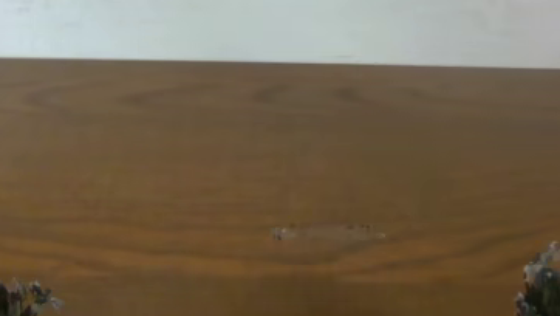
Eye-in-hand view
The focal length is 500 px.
In terms of distance to the camera, between point (370, 278) and point (475, 168) the larger belongs to point (475, 168).
The distance from the camera to point (519, 205) is 400 mm.
Of point (118, 230) and point (486, 103), the more remote from the camera is point (486, 103).
The depth of point (387, 118) is 507 mm.
Point (184, 76) lies at roughly 569 mm from the camera.
The distance from point (387, 118) to point (519, 205) is 154 mm.
